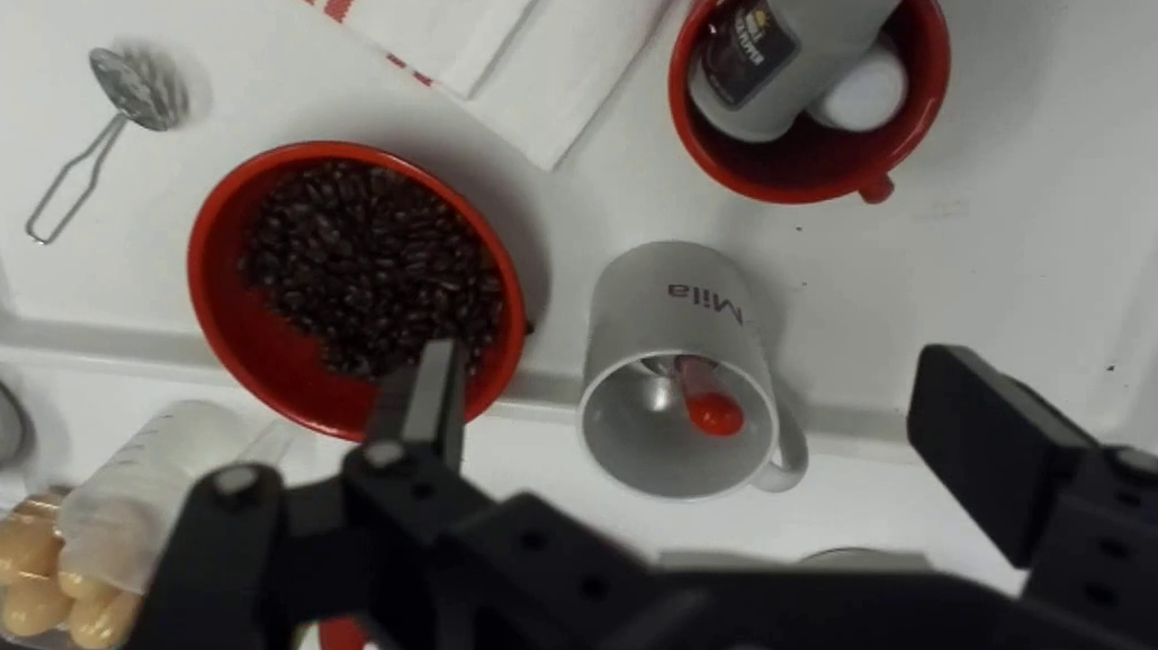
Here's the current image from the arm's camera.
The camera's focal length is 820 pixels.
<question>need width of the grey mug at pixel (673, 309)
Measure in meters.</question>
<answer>0.078 meters</answer>
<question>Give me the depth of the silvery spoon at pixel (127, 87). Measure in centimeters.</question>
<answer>40.4 centimeters</answer>
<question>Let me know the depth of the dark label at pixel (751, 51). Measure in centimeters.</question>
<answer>26.6 centimeters</answer>
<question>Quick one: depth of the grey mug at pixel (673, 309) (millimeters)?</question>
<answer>348 millimeters</answer>
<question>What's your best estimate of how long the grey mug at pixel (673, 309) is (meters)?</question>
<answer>0.119 meters</answer>
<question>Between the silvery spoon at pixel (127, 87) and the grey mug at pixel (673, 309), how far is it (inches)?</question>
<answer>11.2 inches</answer>
